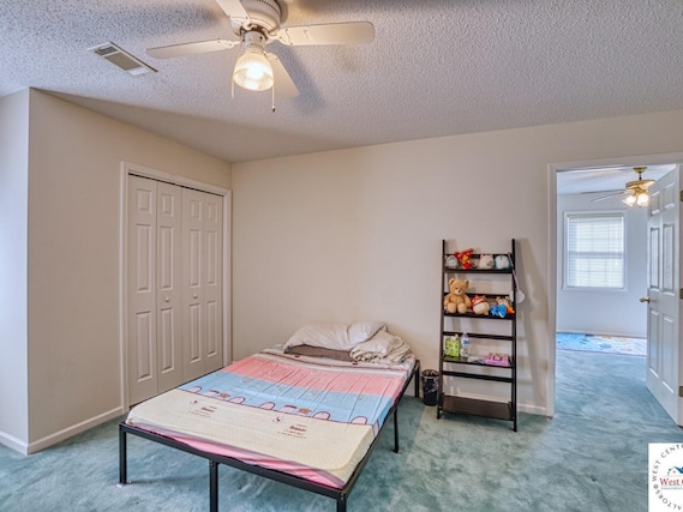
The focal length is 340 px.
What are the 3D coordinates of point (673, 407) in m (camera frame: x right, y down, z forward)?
(2.64, 1.20, 2.76)

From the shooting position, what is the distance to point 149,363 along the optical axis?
308 cm

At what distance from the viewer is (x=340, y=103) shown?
246 cm

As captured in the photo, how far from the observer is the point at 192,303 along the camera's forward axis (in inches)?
139

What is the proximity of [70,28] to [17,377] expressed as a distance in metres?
2.19

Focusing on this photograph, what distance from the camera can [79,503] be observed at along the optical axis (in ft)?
5.94

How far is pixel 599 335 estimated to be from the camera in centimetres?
579

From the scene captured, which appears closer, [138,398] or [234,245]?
[138,398]

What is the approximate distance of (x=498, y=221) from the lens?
301cm

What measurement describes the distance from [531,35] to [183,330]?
11.7 feet

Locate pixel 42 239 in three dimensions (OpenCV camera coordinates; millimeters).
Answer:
(-2039, -114, 2316)

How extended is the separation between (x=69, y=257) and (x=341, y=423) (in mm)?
2257

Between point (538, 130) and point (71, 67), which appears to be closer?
point (71, 67)

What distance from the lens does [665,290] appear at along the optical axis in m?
2.98

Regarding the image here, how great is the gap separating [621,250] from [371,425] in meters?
6.09

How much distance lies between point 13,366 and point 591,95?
4.29 m

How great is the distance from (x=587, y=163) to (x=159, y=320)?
3909 mm

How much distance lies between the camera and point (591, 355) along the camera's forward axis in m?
4.66

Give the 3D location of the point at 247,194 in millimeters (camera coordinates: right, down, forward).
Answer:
(-1087, -708, 3967)

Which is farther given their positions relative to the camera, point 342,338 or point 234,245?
point 234,245

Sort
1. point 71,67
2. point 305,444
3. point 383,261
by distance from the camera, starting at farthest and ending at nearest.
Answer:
1. point 383,261
2. point 71,67
3. point 305,444

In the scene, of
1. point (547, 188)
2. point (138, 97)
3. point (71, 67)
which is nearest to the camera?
point (71, 67)

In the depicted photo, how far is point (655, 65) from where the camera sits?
1962 millimetres
